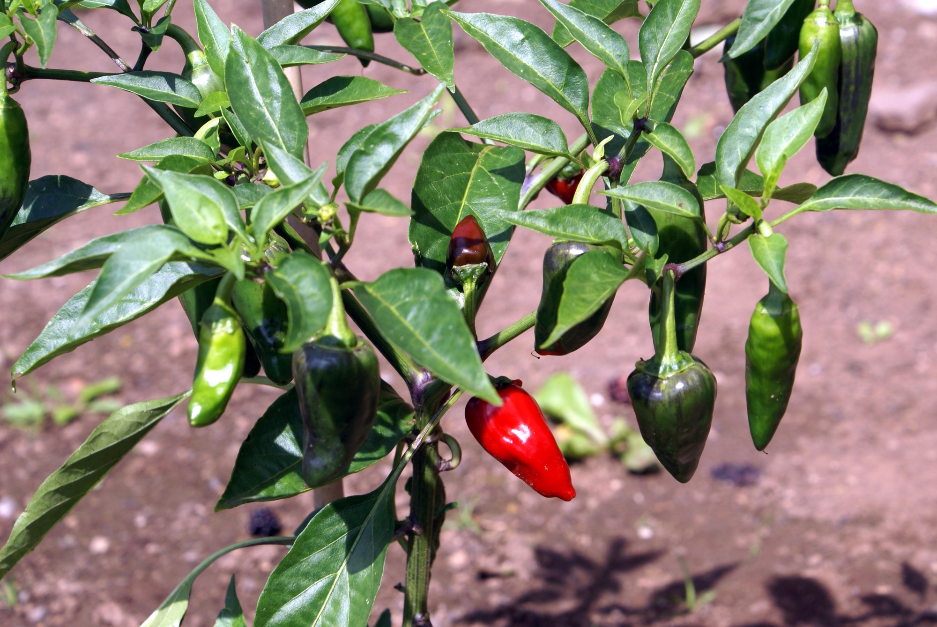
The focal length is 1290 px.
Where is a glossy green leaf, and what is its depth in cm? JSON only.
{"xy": [111, 318], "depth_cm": 50.2}
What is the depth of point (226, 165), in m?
0.55
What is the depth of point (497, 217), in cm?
58.7
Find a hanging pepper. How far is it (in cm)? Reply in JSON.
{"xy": [335, 395], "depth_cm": 47.5}
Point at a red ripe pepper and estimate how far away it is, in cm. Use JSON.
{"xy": [521, 440], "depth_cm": 61.0}
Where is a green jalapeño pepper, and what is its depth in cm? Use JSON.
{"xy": [673, 398], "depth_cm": 54.4}
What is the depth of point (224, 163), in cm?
53.6
